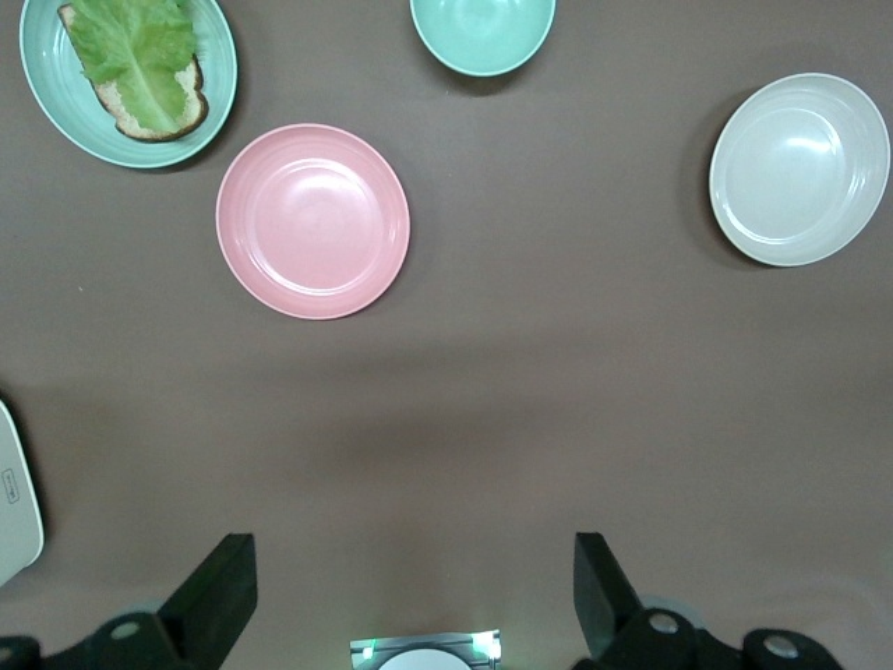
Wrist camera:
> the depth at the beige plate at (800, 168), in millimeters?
579
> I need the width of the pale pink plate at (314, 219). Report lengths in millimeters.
201
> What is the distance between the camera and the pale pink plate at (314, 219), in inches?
22.7
